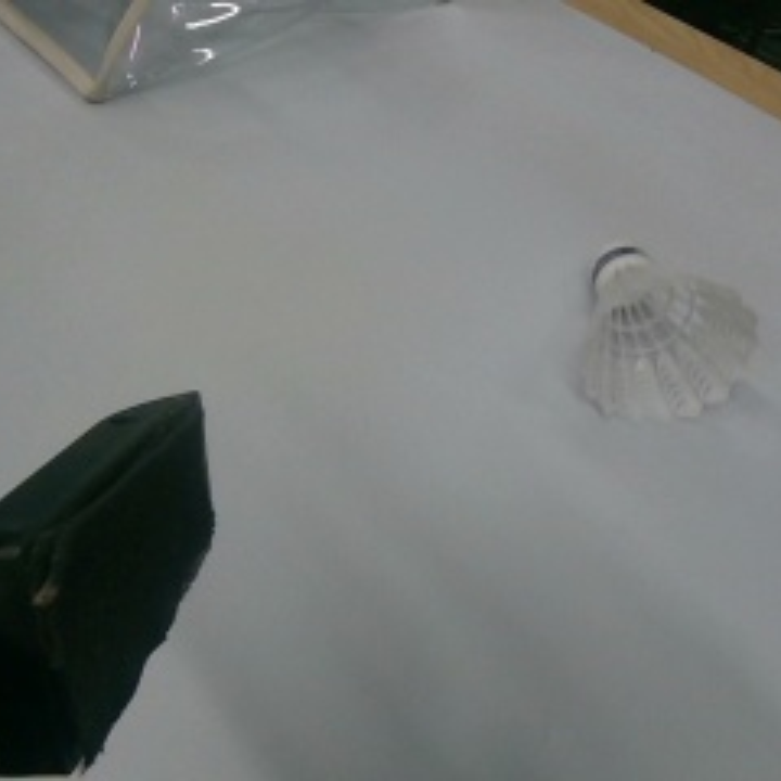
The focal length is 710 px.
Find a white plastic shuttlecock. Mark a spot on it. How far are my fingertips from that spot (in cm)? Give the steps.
Where the fingertips would meet: pixel (497, 431), depth ≈ 11.2 cm
White plastic shuttlecock: pixel (668, 340), depth ≈ 28.9 cm
Ahead = object depth - fingertip depth = 28.9 - 11.2 = 17.7 cm
Right of the fingertips ≈ 8.4 cm
Down from the fingertips ≈ -2.7 cm
Distance = √(ahead² + right² + down²) = √(17.7² + 8.4² + (-2.7)²) = 19.8 cm
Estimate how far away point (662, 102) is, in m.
0.414
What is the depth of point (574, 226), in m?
0.337
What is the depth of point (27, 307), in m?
0.274
